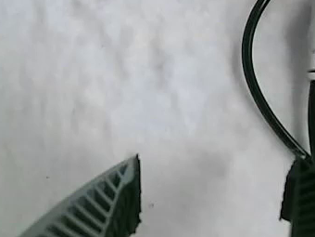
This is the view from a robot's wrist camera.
Operator: how far the spot at pixel x=308, y=218 from the spot at pixel x=205, y=48
In cm, please.
Robot: 7.6
Operator: how far the spot at pixel x=141, y=15 from the spot at pixel x=224, y=198
In cm, please.
Robot: 7.7
Operator: how far the spot at pixel x=2, y=227 from the spot at pixel x=100, y=133
In cm, please.
Robot: 5.3
Operator: Compare the spot at pixel x=2, y=227 with the spot at pixel x=308, y=218: which one is closer to the camera?
Robot: spot at pixel x=308, y=218
Operator: Give me the depth of the spot at pixel x=225, y=69. In cm, please.
Robot: 15.5
Operator: In this photo, does the spot at pixel x=141, y=15 lie less than 8 cm from the point the shot was taken from?
Robot: No.
Operator: Estimate the distance between the camera and the spot at pixel x=205, y=48. In cm, please.
Robot: 15.8
Operator: does the spot at pixel x=224, y=198 sit further than 7 cm away from the lens
Robot: Yes.
